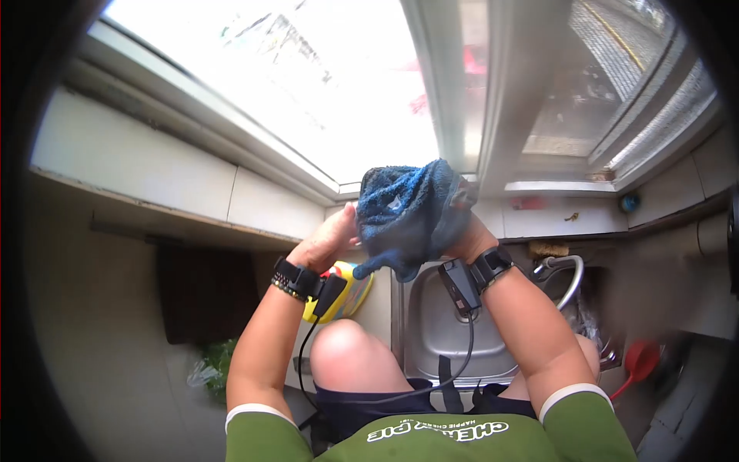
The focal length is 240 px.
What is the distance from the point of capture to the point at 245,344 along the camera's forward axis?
247 mm

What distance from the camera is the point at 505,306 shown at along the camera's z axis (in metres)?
0.256

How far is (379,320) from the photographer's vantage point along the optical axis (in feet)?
2.083

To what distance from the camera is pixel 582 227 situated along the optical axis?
0.437 meters

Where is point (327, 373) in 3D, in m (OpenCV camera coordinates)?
(-0.084, 0.193, 0.299)

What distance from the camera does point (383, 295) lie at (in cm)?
64.6

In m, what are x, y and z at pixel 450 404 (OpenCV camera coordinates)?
(0.112, 0.282, 0.324)

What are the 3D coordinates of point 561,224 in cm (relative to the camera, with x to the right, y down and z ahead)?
(41.9, -3.8, 45.0)

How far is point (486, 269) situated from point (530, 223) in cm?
29.8

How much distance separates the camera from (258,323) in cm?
26.5

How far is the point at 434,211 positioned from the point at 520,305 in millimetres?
159

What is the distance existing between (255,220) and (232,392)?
32.7 cm

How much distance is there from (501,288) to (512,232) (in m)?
0.281

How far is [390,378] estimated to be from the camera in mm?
333

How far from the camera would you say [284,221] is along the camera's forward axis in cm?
48.8

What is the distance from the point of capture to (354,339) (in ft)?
1.062
